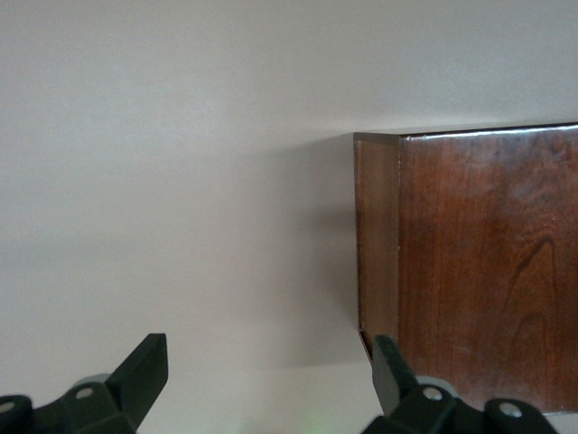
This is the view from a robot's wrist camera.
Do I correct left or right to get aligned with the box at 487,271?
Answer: With the gripper as reference, the box at 487,271 sits to the right.
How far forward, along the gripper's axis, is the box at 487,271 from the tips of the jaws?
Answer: The axial distance from the jaws to the box at 487,271 is 20.8 centimetres.
